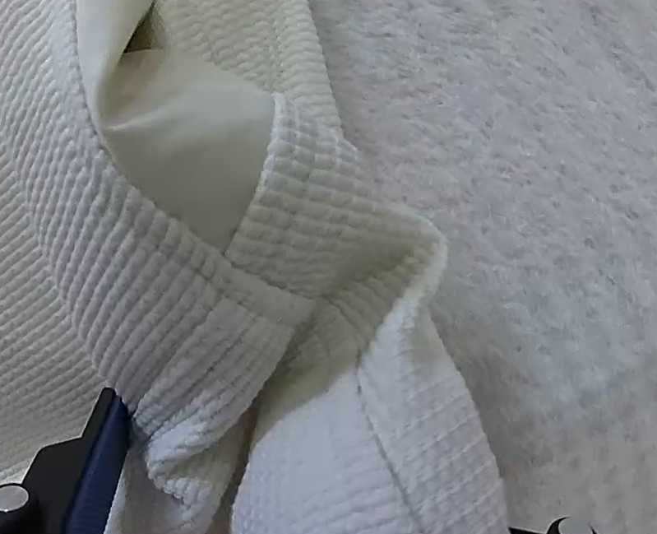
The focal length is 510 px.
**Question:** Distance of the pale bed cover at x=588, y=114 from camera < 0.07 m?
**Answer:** No.

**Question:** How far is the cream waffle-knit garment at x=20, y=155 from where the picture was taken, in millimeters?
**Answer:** About 86 mm.

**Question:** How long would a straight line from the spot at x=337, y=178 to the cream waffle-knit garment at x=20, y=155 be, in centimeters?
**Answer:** About 6.2 cm.

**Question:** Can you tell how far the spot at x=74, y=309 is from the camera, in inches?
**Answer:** About 3.5 in.

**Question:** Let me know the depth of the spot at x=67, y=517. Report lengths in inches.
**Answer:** About 2.7 in.

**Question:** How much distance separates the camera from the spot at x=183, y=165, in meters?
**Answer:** About 0.082 m.

